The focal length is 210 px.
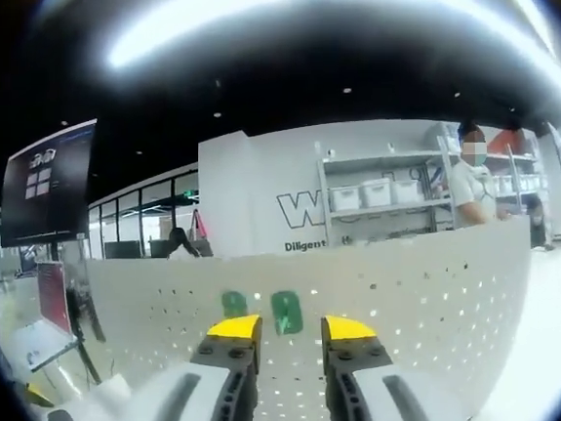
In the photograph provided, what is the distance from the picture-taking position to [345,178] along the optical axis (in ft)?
8.246

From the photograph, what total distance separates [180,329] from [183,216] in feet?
13.021

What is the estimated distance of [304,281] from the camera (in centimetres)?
16.9

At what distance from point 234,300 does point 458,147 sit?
9.801ft

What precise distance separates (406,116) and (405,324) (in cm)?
335.0

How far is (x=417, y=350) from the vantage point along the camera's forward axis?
5.49 inches

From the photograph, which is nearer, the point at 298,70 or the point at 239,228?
the point at 298,70

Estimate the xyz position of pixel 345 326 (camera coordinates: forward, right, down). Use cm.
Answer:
(9.9, 3.6, 6.5)

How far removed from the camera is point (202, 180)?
284.6 cm

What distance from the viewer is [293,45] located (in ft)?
4.778

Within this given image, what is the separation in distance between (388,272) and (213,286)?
0.164 meters

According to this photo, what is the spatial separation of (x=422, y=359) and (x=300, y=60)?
224.0cm

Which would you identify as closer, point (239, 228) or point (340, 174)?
point (340, 174)

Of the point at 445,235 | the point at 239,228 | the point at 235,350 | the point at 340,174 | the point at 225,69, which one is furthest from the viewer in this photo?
the point at 239,228

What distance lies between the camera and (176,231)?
2.107 metres

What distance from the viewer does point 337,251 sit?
0.542 ft

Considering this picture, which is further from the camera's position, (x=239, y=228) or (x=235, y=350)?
(x=239, y=228)

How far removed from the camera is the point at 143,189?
13.300 ft

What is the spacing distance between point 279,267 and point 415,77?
9.004ft

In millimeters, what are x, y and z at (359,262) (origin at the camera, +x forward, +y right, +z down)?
(160, 66, 43)

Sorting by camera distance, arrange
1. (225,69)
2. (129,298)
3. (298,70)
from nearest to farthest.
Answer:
(129,298)
(225,69)
(298,70)

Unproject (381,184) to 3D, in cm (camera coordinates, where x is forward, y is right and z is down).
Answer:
(187.6, 100.7, -27.2)

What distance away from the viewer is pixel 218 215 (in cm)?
275.5
